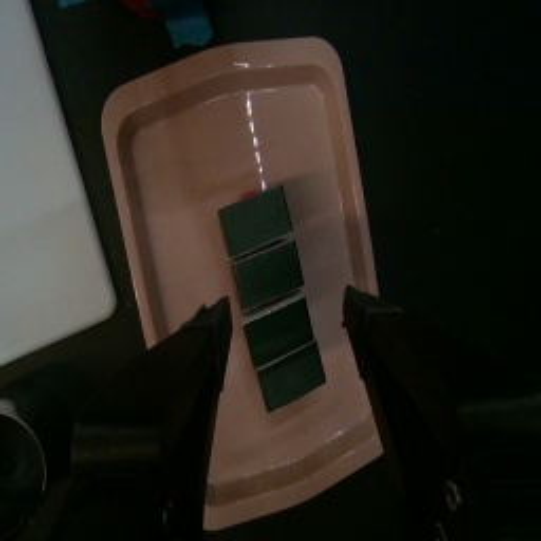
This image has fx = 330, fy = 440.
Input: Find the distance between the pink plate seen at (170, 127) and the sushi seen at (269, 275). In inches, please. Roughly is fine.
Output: 4 inches
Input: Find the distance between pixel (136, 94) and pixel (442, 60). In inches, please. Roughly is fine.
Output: 8 inches
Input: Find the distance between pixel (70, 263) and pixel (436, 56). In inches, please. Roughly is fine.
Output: 11 inches
